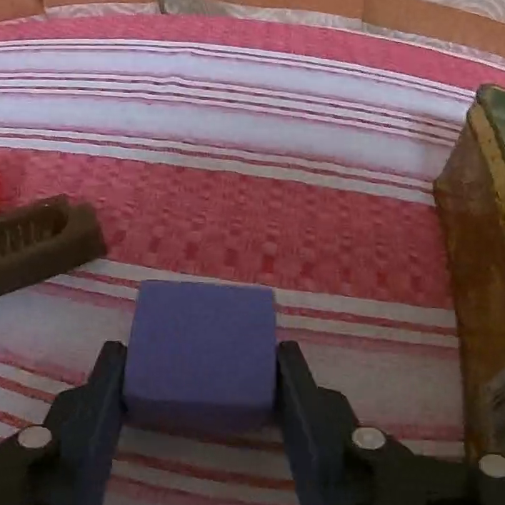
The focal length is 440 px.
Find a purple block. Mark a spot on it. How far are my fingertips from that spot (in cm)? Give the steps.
Where the fingertips would meet: pixel (201, 362), depth: about 12.9 cm
Purple block: pixel (201, 343), depth: about 11.1 cm
Forward = object depth - fingertip depth = 11.1 - 12.9 = -1.8 cm
Right of the fingertips: about 0.0 cm
Down from the fingertips: about -1.0 cm
Total distance = sqrt(forward^2 + right^2 + down^2) = sqrt((-1.8)^2 + 0.0^2 + (-1.0)^2) = 2.1 cm
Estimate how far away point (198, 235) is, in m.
0.162
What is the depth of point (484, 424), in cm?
9.8
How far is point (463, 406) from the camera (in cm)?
11.4
